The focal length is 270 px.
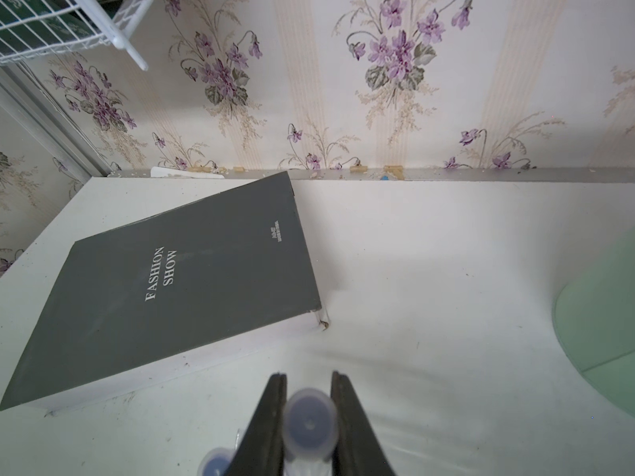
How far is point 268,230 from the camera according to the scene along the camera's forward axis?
0.865 ft

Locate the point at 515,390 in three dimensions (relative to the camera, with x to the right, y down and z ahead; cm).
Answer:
(13.9, 10.0, 19.7)

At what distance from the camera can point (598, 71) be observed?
0.863 ft

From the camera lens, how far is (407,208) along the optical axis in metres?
0.306

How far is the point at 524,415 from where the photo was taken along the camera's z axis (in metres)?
0.188

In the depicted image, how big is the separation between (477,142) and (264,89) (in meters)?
0.267

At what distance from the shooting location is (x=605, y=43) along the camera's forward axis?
24.8cm

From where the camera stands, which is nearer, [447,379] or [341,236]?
[447,379]

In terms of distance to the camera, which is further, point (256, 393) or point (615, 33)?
point (615, 33)

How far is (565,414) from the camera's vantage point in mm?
186

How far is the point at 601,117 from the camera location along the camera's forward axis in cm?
28.8

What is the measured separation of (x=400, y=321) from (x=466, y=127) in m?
0.230

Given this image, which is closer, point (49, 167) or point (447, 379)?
point (447, 379)

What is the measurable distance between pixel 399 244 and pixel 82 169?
1.861 feet

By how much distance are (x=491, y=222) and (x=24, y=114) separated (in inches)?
26.05

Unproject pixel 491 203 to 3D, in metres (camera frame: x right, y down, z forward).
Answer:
(0.184, -0.034, 0.292)

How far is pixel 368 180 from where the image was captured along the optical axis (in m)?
0.342

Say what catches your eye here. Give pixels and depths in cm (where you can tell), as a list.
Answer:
- book (175,284): 24.3 cm
- mint cup (630,330)
- lilac lipstick (308,421)
